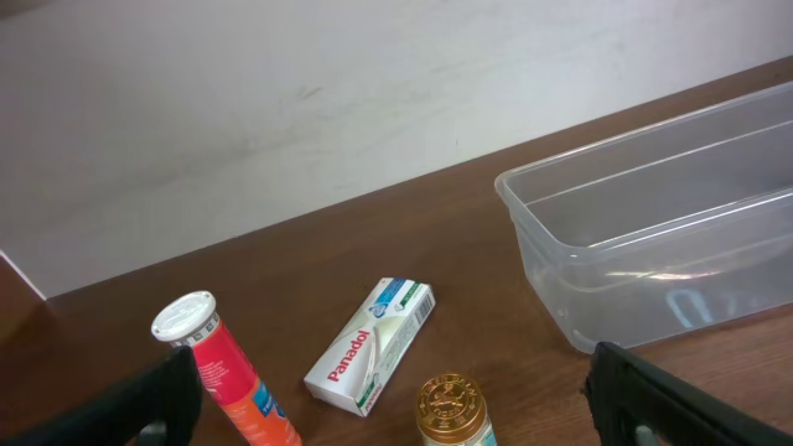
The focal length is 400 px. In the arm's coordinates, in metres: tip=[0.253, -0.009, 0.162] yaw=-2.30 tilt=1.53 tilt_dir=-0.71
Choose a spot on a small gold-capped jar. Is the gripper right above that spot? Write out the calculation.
Small gold-capped jar: at (452, 419)
Going straight down, the gripper lands: below the picture
Offset right in the picture ~ -0.003 m
Offset up in the picture ~ 0.065 m
Picture right, in the arm's axes = (cos(yaw), sin(yaw)) = (cos(-2.30), sin(-2.30)) = (-0.666, -0.746)
Picture up, in the arm's axes = (-sin(yaw), cos(yaw)) = (0.746, -0.666)
Move = offset right * picture right + offset up * picture up = -0.003 * (-0.666, -0.746) + 0.065 * (0.746, -0.666) = (0.050, -0.041) m
Target = tip + move = (0.253, -0.009) + (0.050, -0.041) = (0.303, -0.050) m
Length of the move = sqrt(0.050**2 + (-0.041)**2) = 0.065 m
Lined up (within 0.02 m)? 0.065 >= 0.02, so no
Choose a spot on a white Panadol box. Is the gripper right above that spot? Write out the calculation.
White Panadol box: at (348, 377)
Going straight down, the gripper lands: below the picture
Offset right in the picture ~ -0.078 m
Offset up in the picture ~ 0.131 m
Picture right, in the arm's axes = (cos(yaw), sin(yaw)) = (cos(-2.30), sin(-2.30)) = (-0.666, -0.746)
Picture up, in the arm's axes = (-sin(yaw), cos(yaw)) = (0.746, -0.666)
Move = offset right * picture right + offset up * picture up = -0.078 * (-0.666, -0.746) + 0.131 * (0.746, -0.666) = (0.150, -0.029) m
Target = tip + move = (0.253, -0.009) + (0.150, -0.029) = (0.403, -0.038) m
Length of the move = sqrt(0.150**2 + (-0.029)**2) = 0.153 m
Lined up (within 0.02 m)? 0.153 >= 0.02, so no
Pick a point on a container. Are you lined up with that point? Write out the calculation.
Container: at (651, 214)
Going straight down, the gripper lands: below the picture
Offset right in the picture ~ 0.192 m
Offset up in the picture ~ 0.251 m
Picture right, in the arm's axes = (cos(yaw), sin(yaw)) = (cos(-2.30), sin(-2.30)) = (-0.666, -0.746)
Picture up, in the arm's axes = (-sin(yaw), cos(yaw)) = (0.746, -0.666)
Move = offset right * picture right + offset up * picture up = 0.192 * (-0.666, -0.746) + 0.251 * (0.746, -0.666) = (0.059, -0.310) m
Target = tip + move = (0.253, -0.009) + (0.059, -0.310) = (0.312, -0.319) m
Length of the move = sqrt(0.059**2 + (-0.310)**2) = 0.316 m
Lined up (within 0.02 m)? 0.316 >= 0.02, so no
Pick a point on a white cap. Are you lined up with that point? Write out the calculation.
White cap: at (182, 316)
Going straight down, the gripper lands: below the picture
Offset right in the picture ~ -0.122 m
Offset up in the picture ~ 0.087 m
Picture right, in the arm's axes = (cos(yaw), sin(yaw)) = (cos(-2.30), sin(-2.30)) = (-0.666, -0.746)
Picture up, in the arm's axes = (-sin(yaw), cos(yaw)) = (0.746, -0.666)
Move = offset right * picture right + offset up * picture up = -0.122 * (-0.666, -0.746) + 0.087 * (0.746, -0.666) = (0.146, 0.033) m
Target = tip + move = (0.253, -0.009) + (0.146, 0.033) = (0.399, 0.024) m
Length of the move = sqrt(0.146**2 + 0.033**2) = 0.150 m
Lined up (within 0.02 m)? 0.150 >= 0.02, so no
